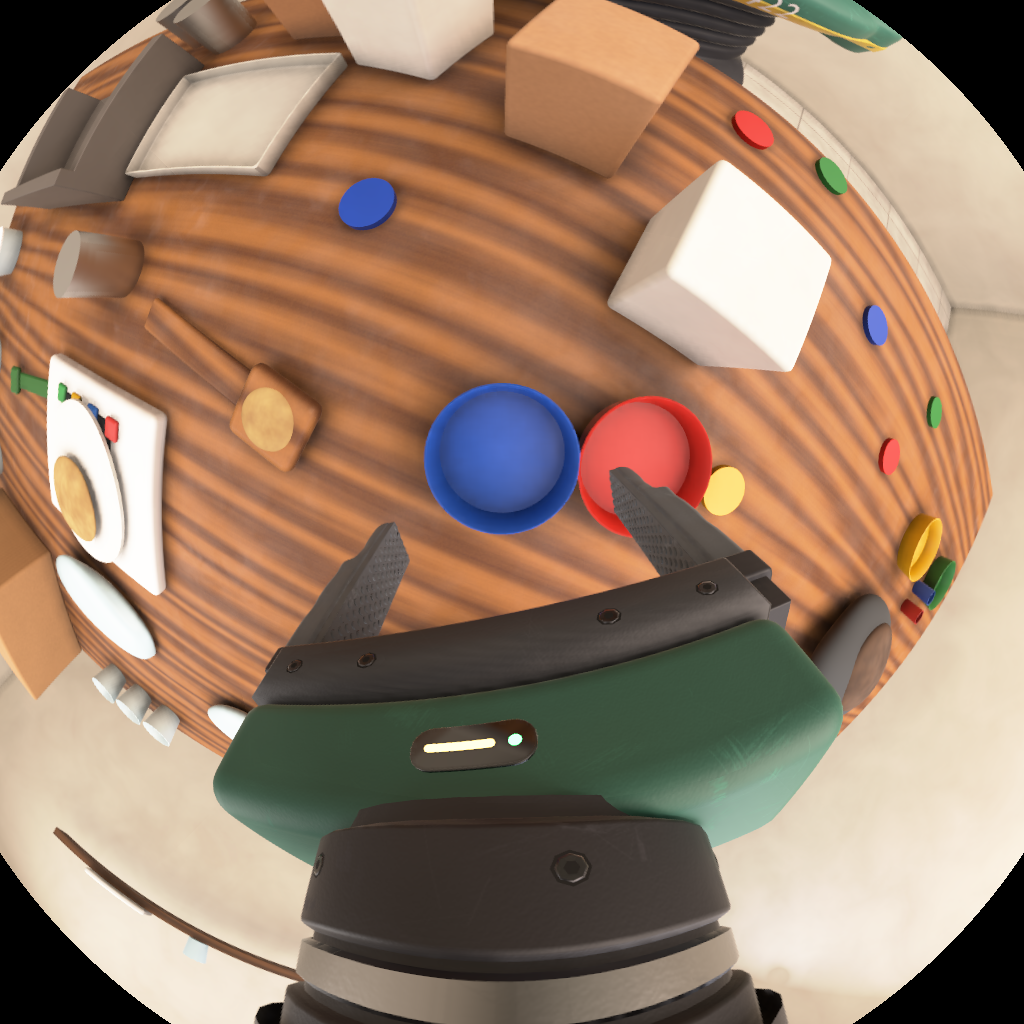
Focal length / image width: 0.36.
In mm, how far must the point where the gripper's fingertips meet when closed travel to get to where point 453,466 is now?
97

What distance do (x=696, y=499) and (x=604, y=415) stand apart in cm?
10.0

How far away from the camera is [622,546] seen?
0.306 meters

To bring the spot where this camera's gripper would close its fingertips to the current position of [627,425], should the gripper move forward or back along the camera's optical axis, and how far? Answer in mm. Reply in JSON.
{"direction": "forward", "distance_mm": 73}

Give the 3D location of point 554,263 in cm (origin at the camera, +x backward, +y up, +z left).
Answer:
(-22.2, 17.7, -3.0)

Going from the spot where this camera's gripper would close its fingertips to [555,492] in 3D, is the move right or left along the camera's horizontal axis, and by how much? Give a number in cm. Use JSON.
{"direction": "right", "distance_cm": 3.5}

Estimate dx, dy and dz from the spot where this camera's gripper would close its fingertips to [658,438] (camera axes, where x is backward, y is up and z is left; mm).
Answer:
(-77, 58, -115)

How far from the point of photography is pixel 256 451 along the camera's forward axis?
0.810 ft

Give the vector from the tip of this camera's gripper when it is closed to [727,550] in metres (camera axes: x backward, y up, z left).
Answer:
(0.095, -0.008, -0.063)

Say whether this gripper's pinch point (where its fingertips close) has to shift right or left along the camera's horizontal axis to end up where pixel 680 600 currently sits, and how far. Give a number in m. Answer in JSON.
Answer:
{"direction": "right", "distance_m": 0.036}

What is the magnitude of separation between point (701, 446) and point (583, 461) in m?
0.091

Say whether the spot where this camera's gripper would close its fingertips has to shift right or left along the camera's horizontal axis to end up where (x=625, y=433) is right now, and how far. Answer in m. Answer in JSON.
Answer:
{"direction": "right", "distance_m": 0.087}

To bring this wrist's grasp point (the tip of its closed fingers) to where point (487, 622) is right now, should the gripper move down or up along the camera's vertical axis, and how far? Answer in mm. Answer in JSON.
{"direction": "down", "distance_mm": 20}

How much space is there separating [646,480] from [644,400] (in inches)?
2.57

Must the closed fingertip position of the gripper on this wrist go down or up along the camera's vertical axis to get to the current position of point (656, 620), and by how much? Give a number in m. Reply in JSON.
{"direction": "down", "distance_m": 0.017}

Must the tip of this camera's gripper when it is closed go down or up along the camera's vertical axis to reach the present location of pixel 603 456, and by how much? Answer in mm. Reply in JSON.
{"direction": "up", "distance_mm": 44}

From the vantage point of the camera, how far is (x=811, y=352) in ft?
0.790

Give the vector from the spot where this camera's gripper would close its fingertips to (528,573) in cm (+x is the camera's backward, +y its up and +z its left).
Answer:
(-12.7, -5.0, -1.8)

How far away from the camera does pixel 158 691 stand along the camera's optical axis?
1.331 ft

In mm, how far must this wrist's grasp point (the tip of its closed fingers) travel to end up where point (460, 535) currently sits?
120
